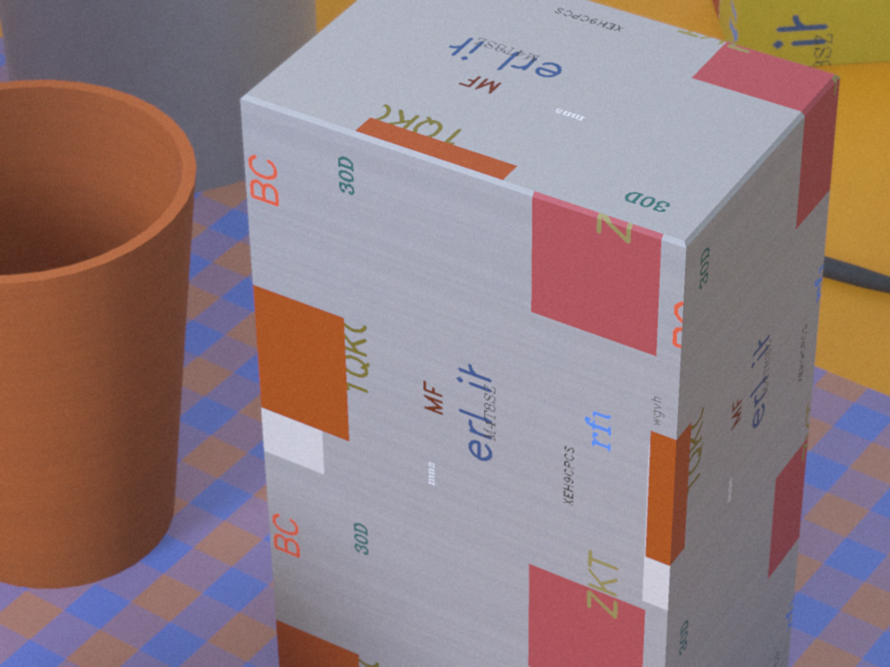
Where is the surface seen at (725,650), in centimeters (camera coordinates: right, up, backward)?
(5.9, -6.7, -59.4)

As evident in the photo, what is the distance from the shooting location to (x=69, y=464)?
63.4cm

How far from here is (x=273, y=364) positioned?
57.5 centimetres

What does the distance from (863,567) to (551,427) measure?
0.152 metres

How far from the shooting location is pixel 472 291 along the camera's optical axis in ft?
1.746

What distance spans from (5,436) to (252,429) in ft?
0.316

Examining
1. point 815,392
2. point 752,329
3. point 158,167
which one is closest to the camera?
point 752,329

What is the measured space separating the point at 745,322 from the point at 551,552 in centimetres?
6.3

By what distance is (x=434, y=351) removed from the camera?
0.547m

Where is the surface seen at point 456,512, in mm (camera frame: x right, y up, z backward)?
(2, -36, -570)

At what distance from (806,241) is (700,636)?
0.279 ft

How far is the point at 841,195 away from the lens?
2.580 feet

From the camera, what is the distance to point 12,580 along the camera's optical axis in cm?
66.3

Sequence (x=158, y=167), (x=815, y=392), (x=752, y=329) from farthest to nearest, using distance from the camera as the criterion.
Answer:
1. (x=815, y=392)
2. (x=158, y=167)
3. (x=752, y=329)

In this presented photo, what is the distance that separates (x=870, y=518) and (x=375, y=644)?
14.0 centimetres

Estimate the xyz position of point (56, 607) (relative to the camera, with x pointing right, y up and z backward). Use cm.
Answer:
(-9.1, -6.4, -65.8)

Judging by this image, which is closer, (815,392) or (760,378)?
(760,378)

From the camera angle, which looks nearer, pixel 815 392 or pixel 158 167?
pixel 158 167

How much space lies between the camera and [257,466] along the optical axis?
27.45 inches

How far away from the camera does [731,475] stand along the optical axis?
22.05 inches

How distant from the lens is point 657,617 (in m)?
0.555

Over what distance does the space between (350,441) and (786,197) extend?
105 millimetres
